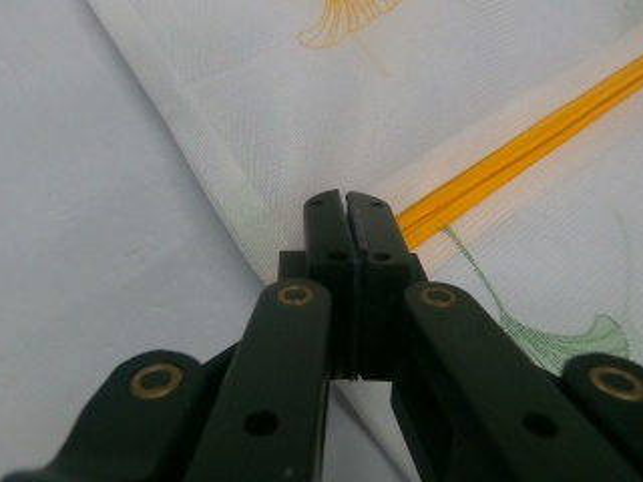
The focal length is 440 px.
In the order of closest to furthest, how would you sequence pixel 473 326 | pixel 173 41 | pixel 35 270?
pixel 473 326 → pixel 35 270 → pixel 173 41

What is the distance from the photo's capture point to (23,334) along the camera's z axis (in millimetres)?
111

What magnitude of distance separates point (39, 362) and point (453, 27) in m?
0.16

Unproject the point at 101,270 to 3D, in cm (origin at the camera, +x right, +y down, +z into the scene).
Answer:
(-5.9, 0.8, 11.5)

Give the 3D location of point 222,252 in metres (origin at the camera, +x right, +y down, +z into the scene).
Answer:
(-0.028, 0.003, 0.122)

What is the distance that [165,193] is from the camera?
0.406ft

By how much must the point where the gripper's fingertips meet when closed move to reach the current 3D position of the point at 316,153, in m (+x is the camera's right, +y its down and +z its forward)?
(-0.004, -0.021, 0.021)

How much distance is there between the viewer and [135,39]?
0.14 m

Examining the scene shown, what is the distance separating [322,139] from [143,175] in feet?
0.17

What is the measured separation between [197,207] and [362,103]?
62mm

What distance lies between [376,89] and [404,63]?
15 mm

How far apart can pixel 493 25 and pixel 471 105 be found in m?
0.04

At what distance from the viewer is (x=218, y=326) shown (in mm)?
116

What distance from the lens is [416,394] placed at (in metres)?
0.07

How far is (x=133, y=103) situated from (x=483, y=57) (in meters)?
0.12

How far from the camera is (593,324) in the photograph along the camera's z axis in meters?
0.12

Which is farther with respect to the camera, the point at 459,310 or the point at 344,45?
the point at 344,45

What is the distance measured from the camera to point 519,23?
0.15 m

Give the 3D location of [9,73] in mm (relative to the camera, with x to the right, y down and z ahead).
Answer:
(-95, -51, 130)

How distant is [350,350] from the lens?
0.273 feet

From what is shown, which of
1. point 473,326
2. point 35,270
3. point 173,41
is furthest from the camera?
point 173,41

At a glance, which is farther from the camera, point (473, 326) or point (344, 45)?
point (344, 45)

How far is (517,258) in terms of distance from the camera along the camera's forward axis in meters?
0.11

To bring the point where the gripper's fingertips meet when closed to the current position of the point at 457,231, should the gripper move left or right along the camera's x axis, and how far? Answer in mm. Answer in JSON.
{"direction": "right", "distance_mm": 33}

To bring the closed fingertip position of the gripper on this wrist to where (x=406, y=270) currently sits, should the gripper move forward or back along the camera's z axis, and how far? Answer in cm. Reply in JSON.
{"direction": "back", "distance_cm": 2.7}

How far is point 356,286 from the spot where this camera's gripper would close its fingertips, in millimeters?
29

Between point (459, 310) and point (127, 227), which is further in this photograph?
point (127, 227)
